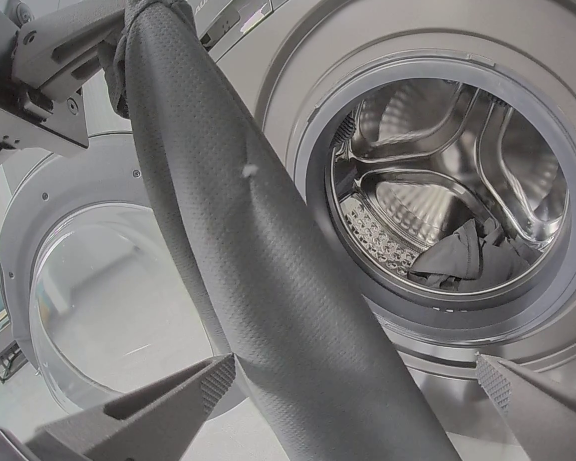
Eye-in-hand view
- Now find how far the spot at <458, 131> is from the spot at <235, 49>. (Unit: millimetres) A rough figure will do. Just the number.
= 385
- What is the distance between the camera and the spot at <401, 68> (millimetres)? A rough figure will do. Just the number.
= 174
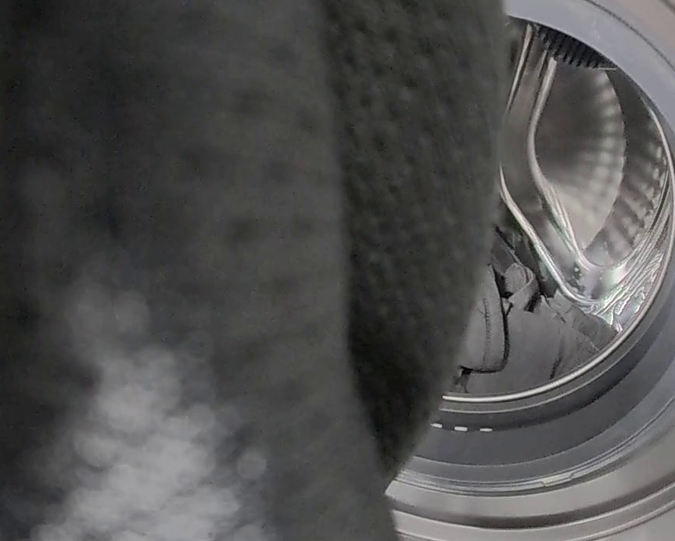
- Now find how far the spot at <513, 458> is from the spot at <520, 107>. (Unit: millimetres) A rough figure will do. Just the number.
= 340
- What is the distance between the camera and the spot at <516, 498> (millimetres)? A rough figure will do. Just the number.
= 286
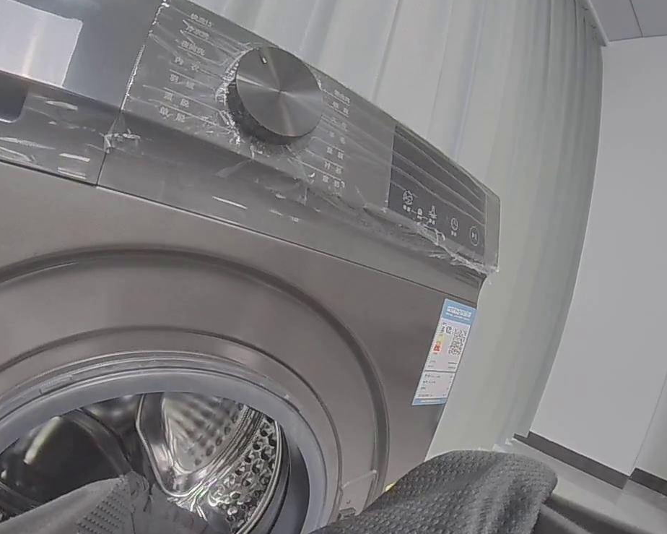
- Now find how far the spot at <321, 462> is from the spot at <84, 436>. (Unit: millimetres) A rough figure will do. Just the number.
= 384
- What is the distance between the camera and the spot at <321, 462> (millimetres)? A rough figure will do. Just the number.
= 307
